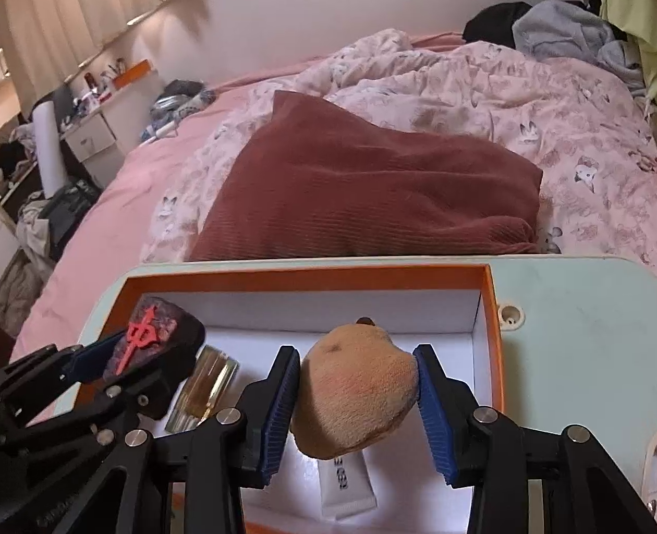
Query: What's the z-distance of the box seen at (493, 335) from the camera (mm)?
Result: 126mm.
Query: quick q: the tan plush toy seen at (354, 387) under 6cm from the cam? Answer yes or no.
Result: No.
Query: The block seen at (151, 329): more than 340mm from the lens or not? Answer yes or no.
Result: No.
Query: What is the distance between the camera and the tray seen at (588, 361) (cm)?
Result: 14.8cm.
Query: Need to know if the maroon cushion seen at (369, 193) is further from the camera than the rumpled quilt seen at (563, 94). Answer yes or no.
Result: No.
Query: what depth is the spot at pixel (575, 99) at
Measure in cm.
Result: 46.6cm.
